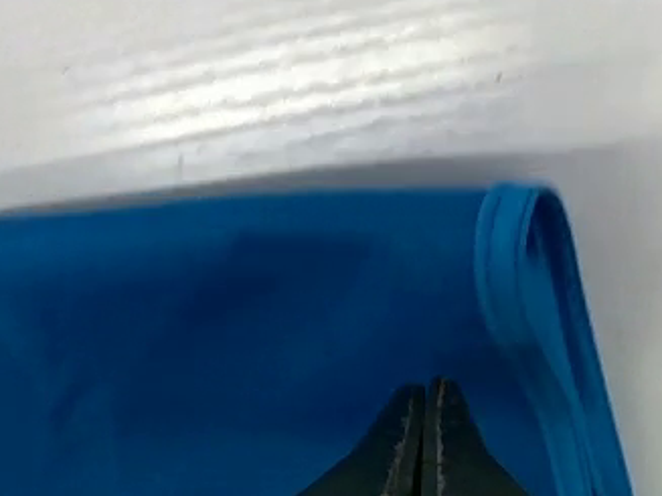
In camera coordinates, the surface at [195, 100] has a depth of 19.5 centimeters.
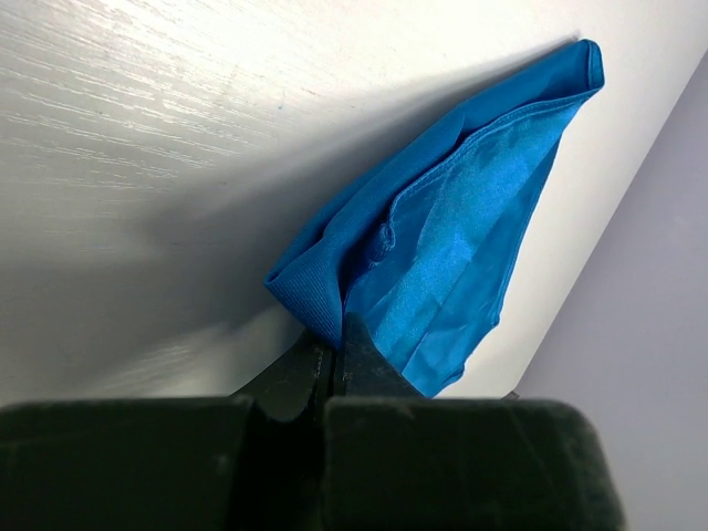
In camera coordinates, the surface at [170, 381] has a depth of 13.8 centimeters.
